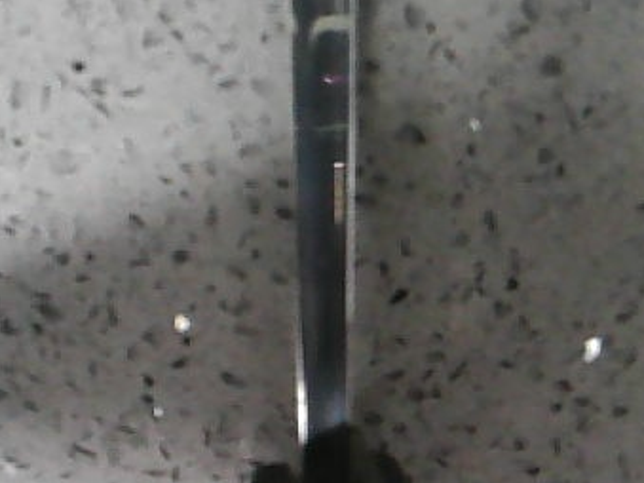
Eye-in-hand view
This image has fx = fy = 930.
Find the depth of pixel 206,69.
About 11.3 centimeters.
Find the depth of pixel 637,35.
About 11.7 centimeters.
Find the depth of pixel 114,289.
About 11.9 centimeters.
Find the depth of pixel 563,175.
About 12.0 centimeters.
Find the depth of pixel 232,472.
About 12.6 centimeters.
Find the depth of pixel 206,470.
About 12.5 centimeters.
